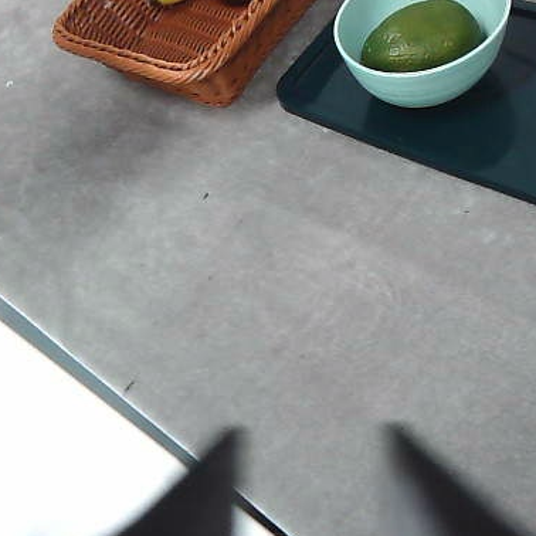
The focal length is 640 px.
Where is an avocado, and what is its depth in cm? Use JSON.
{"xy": [433, 31], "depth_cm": 43.1}
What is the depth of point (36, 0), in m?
0.701
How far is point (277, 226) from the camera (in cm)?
45.4
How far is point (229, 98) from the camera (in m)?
0.525
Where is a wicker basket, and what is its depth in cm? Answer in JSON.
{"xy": [196, 30], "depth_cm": 57.8}
